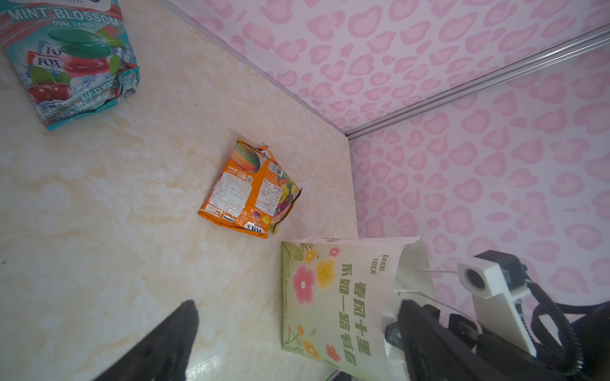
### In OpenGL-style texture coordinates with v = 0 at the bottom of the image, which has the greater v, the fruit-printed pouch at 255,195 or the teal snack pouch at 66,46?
the teal snack pouch

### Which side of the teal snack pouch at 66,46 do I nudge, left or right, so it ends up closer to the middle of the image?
left

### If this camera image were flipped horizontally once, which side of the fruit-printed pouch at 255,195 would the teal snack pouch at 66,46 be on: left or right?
right

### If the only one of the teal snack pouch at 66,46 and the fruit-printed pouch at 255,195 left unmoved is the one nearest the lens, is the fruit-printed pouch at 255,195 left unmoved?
no

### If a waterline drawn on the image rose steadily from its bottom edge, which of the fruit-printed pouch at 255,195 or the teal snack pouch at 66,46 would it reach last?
the teal snack pouch

